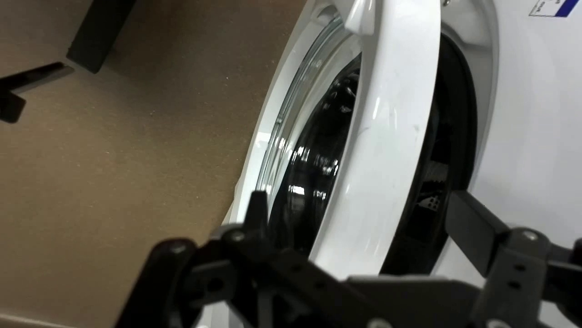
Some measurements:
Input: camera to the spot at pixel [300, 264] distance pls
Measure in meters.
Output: roughly 0.094m
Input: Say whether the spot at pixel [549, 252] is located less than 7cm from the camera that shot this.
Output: no
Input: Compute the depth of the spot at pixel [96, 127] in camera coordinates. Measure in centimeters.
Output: roughly 86.5cm
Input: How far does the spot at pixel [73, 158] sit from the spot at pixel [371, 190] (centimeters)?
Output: roughly 93.3cm
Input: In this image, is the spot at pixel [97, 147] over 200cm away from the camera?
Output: no
